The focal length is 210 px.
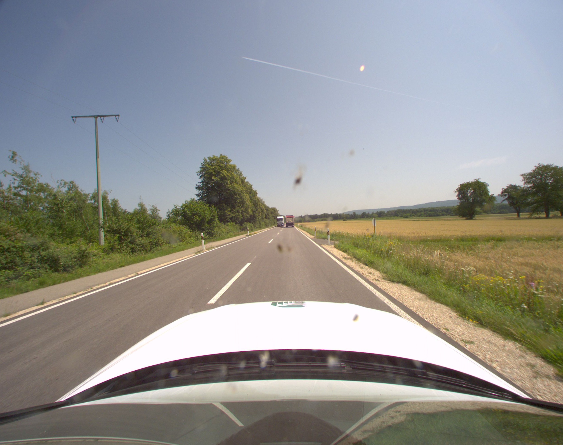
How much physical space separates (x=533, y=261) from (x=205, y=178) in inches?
1686

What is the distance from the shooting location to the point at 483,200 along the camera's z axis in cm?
7281

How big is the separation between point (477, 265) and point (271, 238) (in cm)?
1507

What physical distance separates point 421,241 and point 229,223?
1325 inches

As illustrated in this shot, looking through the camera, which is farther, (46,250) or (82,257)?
(82,257)

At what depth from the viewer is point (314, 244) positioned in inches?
572

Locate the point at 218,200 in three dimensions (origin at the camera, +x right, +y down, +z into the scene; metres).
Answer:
(-13.91, -4.16, 43.58)

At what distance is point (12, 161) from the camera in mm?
24288

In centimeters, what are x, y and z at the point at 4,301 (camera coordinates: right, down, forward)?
(-771, 216, 577)

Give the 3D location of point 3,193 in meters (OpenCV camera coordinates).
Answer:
(-34.75, -3.33, 25.97)

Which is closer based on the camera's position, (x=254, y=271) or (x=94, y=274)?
(x=254, y=271)

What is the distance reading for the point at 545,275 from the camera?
6040mm

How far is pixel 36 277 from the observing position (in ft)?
25.9

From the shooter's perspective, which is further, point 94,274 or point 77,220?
point 77,220

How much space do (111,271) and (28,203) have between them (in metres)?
27.8

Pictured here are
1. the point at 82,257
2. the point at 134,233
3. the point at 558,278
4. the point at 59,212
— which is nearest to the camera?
the point at 558,278

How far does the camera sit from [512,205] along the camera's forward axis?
73868 millimetres

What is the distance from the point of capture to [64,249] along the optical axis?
9.10 m

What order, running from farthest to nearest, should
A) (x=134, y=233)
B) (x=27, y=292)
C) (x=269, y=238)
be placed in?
1. (x=269, y=238)
2. (x=134, y=233)
3. (x=27, y=292)

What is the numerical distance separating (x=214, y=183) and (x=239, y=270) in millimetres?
38976

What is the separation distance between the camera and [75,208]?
29307 mm

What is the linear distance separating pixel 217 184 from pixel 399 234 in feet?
110

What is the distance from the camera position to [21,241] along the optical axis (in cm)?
787
